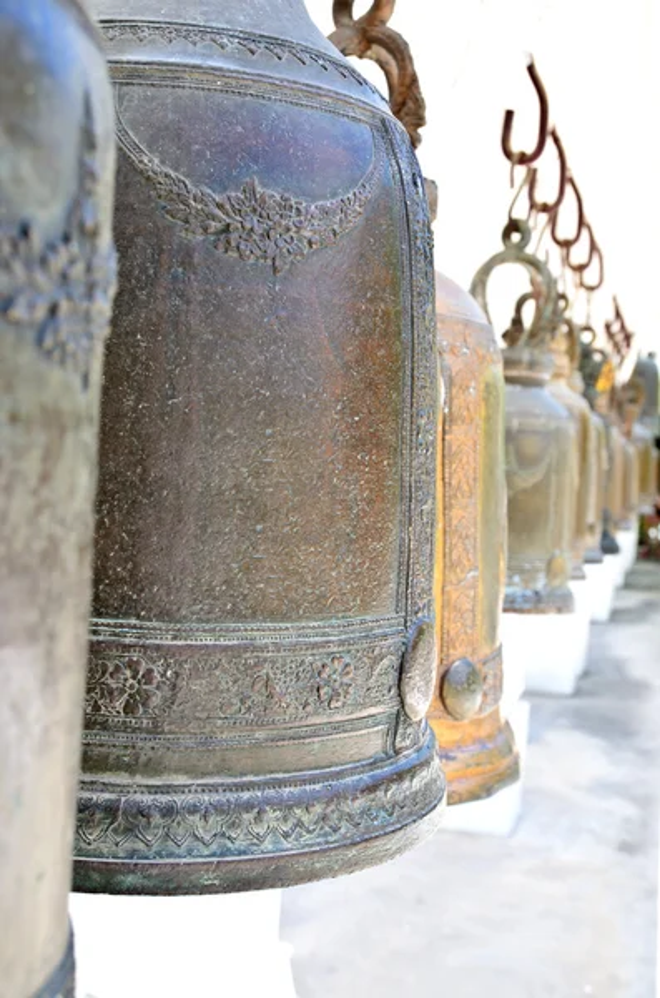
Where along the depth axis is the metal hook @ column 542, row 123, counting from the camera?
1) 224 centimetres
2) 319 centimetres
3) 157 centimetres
2)
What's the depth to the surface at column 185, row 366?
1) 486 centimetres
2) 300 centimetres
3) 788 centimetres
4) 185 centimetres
4)
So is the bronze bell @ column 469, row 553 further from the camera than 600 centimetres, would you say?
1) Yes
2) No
2)
